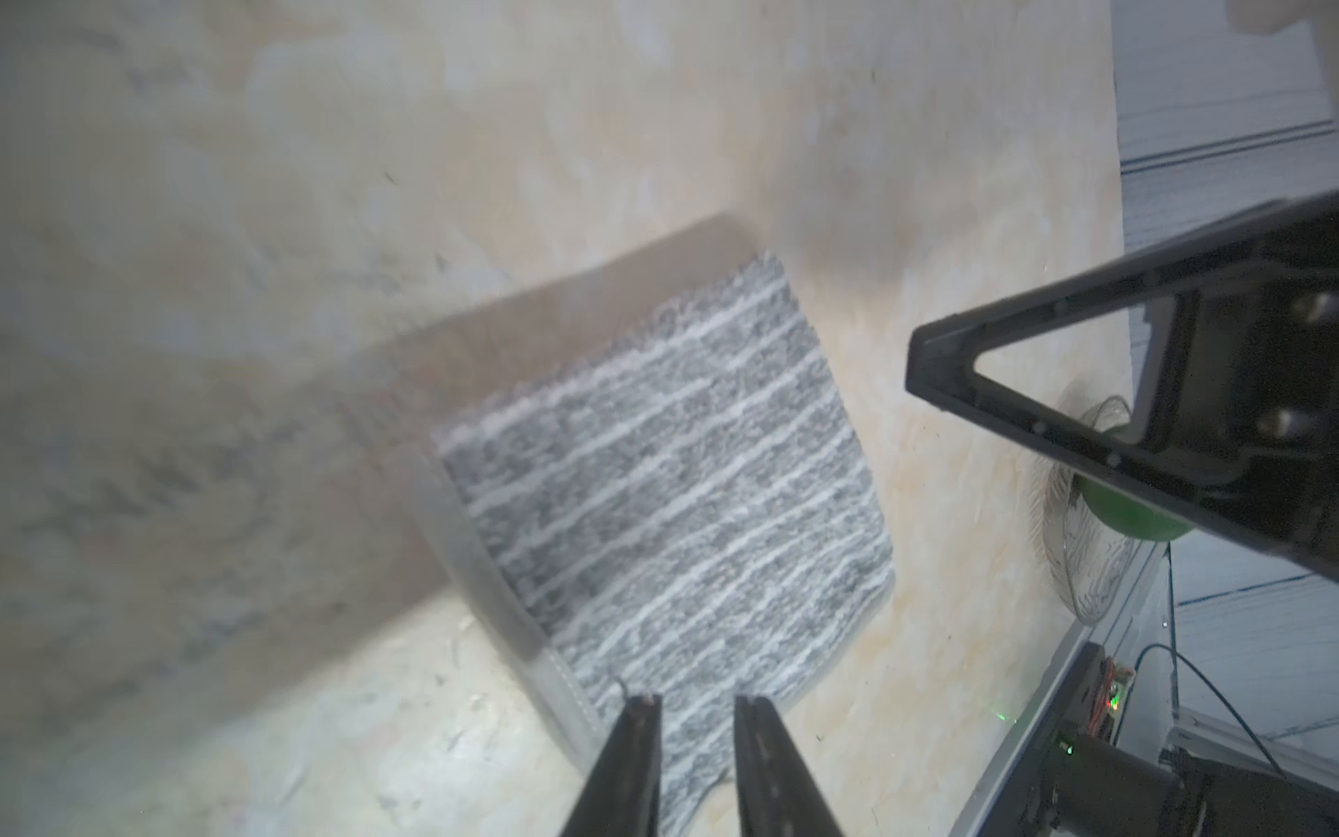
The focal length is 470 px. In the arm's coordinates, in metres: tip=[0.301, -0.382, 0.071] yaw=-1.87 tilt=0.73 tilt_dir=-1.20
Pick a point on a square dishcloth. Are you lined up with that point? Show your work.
Square dishcloth: pixel (667, 499)
Going straight down, the gripper lands at: (609, 633)
Gap right in the image ≈ 0.017 m
Gap up in the image ≈ 0.031 m
Image right, in the arm's axes = (cos(yaw), sin(yaw)) = (cos(-1.87), sin(-1.87)) = (-0.295, -0.956)
Image up, in the arm's axes = (-sin(yaw), cos(yaw)) = (0.956, -0.295)
Move = gap right × image right + gap up × image up = 0.017 × (-0.295, -0.956) + 0.031 × (0.956, -0.295) = (0.025, -0.025) m
New position = tip + move = (0.301, -0.382) + (0.025, -0.025) = (0.326, -0.407) m
Length of the move = √(0.025² + (-0.025)²) = 0.035 m
Lined up (within 0.02 m)? 0.035 ≥ 0.02, so no
